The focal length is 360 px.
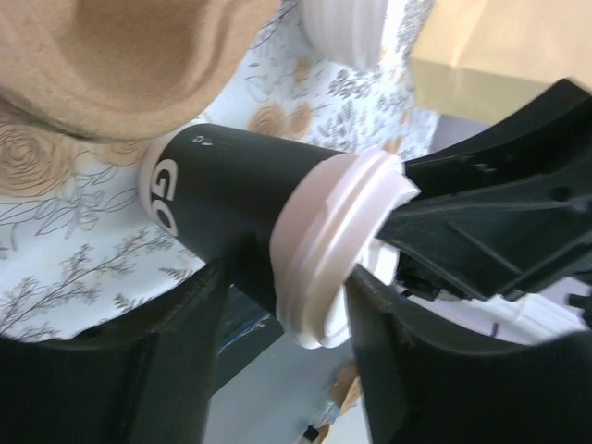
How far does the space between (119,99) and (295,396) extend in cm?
56.8

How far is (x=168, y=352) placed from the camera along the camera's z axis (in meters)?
0.079

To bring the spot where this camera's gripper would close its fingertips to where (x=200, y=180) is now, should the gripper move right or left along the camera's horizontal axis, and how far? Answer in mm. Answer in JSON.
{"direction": "left", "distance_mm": 37}

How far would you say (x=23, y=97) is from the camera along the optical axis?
6.4cm

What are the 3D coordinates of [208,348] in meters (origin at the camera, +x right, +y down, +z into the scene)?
(-0.026, 0.040, 0.118)

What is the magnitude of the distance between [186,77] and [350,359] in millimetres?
775

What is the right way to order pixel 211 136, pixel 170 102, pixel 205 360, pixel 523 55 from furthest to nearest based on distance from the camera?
pixel 523 55 → pixel 211 136 → pixel 205 360 → pixel 170 102

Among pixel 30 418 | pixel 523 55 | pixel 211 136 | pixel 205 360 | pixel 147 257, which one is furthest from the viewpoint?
pixel 523 55

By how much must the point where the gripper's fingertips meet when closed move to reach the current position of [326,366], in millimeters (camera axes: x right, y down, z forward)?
(70, 236, 500)

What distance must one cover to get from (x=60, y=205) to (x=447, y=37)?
41.2 cm

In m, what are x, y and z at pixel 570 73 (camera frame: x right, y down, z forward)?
(0.262, -0.141, 0.333)

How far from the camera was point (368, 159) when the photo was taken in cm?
13.2

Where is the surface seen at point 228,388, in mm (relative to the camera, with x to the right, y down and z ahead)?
(-60, 162, 360)

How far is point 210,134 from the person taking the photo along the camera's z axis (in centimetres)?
17.3

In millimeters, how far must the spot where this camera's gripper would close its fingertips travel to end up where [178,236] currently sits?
58

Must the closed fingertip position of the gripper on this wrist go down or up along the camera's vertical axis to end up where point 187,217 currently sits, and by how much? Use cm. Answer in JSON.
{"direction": "up", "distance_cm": 2.1}

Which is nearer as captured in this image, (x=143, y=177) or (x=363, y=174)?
(x=363, y=174)

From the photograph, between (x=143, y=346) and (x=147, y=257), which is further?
(x=147, y=257)

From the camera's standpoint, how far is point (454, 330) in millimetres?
77

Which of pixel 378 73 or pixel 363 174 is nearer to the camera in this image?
pixel 363 174

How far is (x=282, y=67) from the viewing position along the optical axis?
0.784 feet

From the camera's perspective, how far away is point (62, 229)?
159 mm

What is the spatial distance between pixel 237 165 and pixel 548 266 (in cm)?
16.2

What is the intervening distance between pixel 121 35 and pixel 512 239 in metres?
0.184

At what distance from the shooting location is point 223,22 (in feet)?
0.316

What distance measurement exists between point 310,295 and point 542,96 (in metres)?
0.168

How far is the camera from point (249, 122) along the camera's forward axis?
233 mm
